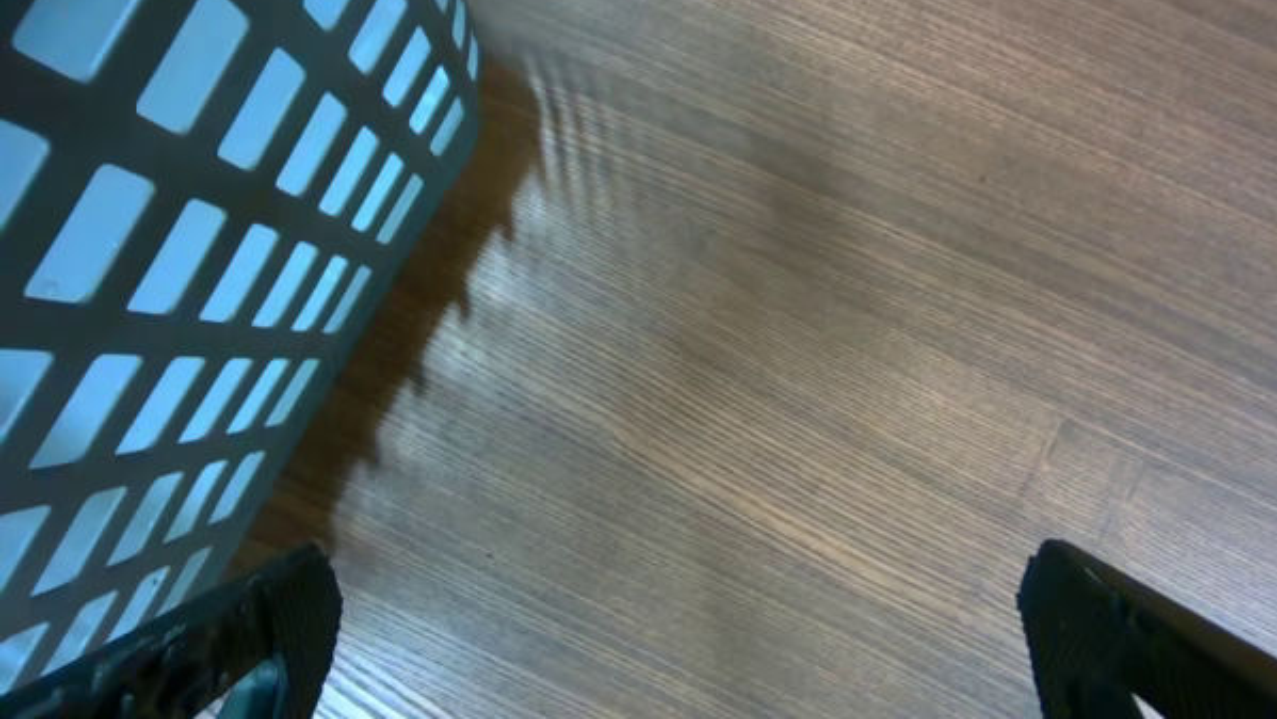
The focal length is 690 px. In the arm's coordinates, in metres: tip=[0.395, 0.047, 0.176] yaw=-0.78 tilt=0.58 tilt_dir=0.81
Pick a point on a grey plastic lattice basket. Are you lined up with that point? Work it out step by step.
Grey plastic lattice basket: at (239, 101)
Spot straight below the gripper: (687, 479)
Offset right in the picture: about -0.091 m
Offset up in the picture: about 0.087 m
Picture right, in the arm's axes = (cos(yaw), sin(yaw)) = (cos(-0.78), sin(-0.78)) = (0.711, -0.703)
Picture up, in the arm's axes = (-sin(yaw), cos(yaw)) = (0.703, 0.711)
Move = offset right * picture right + offset up * picture up = -0.091 * (0.711, -0.703) + 0.087 * (0.703, 0.711) = (-0.004, 0.126) m
Target = tip + move = (0.395, 0.047) + (-0.004, 0.126) = (0.391, 0.173) m
Length of the move = sqrt((-0.004)^2 + 0.126^2) = 0.126 m
Lined up (within 0.02 m)? 0.126 >= 0.02, so no
